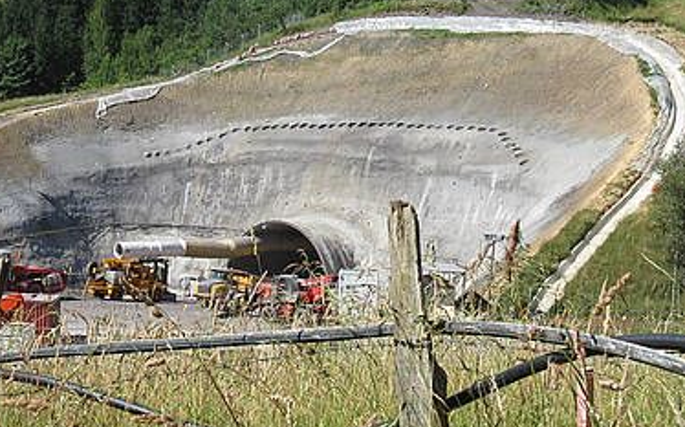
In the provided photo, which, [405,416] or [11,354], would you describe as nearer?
[405,416]

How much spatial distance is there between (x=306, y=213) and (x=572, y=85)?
9.92m

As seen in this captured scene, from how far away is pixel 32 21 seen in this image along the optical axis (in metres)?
80.0

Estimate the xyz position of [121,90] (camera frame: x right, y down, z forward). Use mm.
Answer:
(-9064, -5061, 50041)

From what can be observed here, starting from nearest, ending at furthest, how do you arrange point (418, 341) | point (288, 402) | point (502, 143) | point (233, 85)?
point (418, 341) < point (288, 402) < point (502, 143) < point (233, 85)

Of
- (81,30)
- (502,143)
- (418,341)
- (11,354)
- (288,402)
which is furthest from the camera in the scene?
(81,30)

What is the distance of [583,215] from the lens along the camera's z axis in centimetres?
3081

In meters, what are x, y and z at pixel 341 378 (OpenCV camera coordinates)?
(0.00, 0.67, 4.92)

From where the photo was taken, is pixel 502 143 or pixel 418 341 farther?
pixel 502 143

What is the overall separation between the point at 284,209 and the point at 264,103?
634 centimetres

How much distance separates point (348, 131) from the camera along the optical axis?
4234 cm

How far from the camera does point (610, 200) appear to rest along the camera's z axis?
103 ft

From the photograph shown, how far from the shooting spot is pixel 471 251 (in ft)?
113

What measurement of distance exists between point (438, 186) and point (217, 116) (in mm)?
12038

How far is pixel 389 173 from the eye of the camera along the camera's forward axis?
39.7 m

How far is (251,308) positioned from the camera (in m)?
6.44

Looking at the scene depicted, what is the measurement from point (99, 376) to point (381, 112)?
37.5 metres

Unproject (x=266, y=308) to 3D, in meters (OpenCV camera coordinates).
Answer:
(-0.42, 0.53, 6.74)

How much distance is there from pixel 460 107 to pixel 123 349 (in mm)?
37344

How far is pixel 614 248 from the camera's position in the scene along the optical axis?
2860cm

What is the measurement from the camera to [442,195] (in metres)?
37.8

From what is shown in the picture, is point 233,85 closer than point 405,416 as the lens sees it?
No

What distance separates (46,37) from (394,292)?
77.0 m
